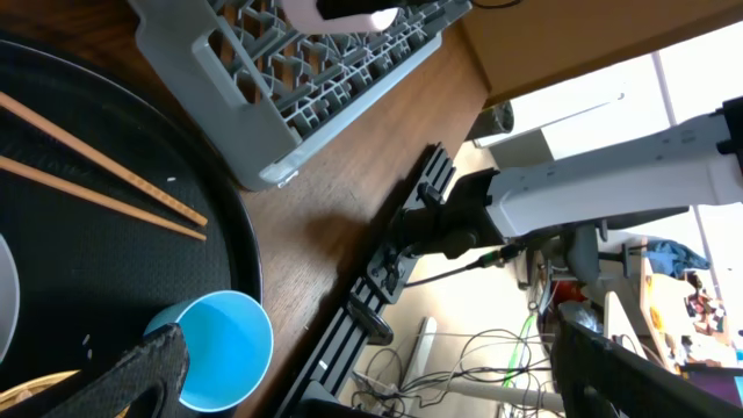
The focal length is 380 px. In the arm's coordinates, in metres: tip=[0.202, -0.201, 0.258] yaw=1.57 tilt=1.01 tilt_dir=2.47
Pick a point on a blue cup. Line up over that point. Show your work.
Blue cup: at (223, 321)
Where the gripper would land: (113, 318)
Gap right in the picture ≈ 0.067 m
Gap up in the picture ≈ 0.000 m
Picture right, in the arm's axes = (cos(yaw), sin(yaw)) = (cos(1.57), sin(1.57)) = (0.001, 1.000)
Picture up, in the arm's axes = (-sin(yaw), cos(yaw)) = (-1.000, 0.001)
Move = gap right * picture right + gap up * picture up = 0.067 * (0.001, 1.000) + 0.000 * (-1.000, 0.001) = (0.000, 0.067) m
New position = tip + move = (0.202, -0.201) + (0.000, 0.067) = (0.202, -0.134) m
Length of the move = sqrt(0.000^2 + 0.067^2) = 0.067 m
Already lined up (within 0.02 m)? 0.067 >= 0.02, so no
